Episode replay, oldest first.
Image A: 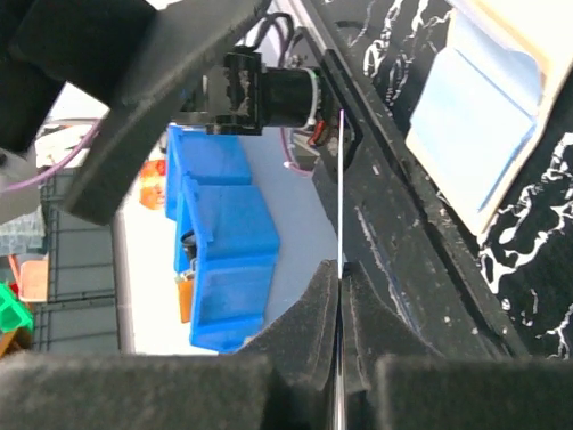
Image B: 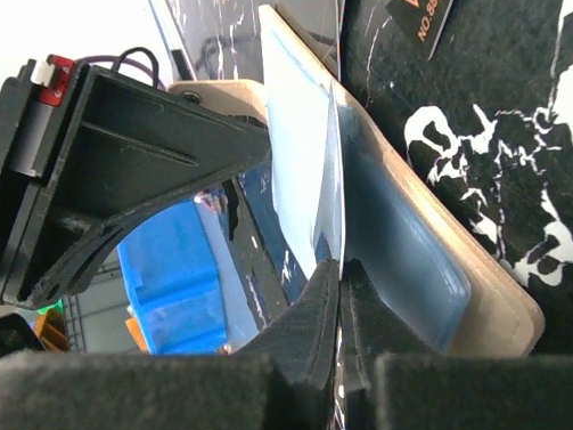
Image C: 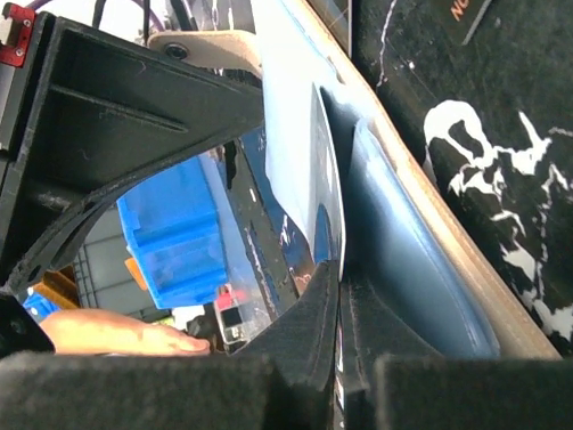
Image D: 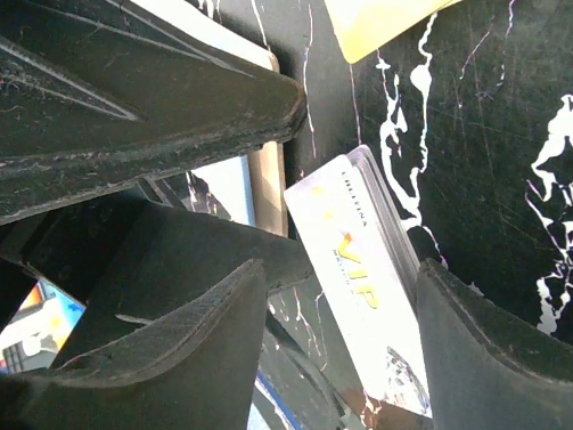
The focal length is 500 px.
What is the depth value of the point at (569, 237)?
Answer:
The point at (569, 237) has a depth from the camera of 0.100 m.
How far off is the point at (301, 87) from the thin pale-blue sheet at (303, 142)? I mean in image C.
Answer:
The real-world distance between the thin pale-blue sheet at (303, 142) and the point at (301, 87) is approximately 0.018 m.
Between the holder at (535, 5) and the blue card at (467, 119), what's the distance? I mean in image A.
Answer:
Straight-line distance, the holder at (535, 5) to the blue card at (467, 119): 0.078 m.
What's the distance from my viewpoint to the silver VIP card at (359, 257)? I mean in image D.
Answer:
From where the picture was taken, the silver VIP card at (359, 257) is about 0.162 m away.
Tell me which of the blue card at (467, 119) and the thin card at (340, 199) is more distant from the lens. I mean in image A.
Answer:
Comparing the thin card at (340, 199) and the blue card at (467, 119), the more distant object is the thin card.
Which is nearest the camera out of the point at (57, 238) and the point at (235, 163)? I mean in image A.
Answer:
Between the point at (57, 238) and the point at (235, 163), the one closer to the camera is the point at (235, 163).
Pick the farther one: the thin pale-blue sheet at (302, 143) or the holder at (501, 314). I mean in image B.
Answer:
Of the pair the thin pale-blue sheet at (302, 143) and the holder at (501, 314), the one farther out is the thin pale-blue sheet.
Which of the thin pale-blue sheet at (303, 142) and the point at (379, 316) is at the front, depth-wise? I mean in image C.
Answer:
Between the thin pale-blue sheet at (303, 142) and the point at (379, 316), the lens is nearest to the point at (379, 316).
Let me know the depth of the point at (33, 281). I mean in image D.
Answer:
The point at (33, 281) sits 0.190 m from the camera.
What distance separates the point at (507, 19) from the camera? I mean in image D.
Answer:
The distance from the camera to the point at (507, 19) comes out to 0.094 m.
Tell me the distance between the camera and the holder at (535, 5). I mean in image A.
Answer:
Looking through the camera, the holder at (535, 5) is about 0.237 m away.
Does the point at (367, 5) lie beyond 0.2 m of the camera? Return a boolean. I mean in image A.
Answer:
True
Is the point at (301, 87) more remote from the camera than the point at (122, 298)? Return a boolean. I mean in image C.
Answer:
False
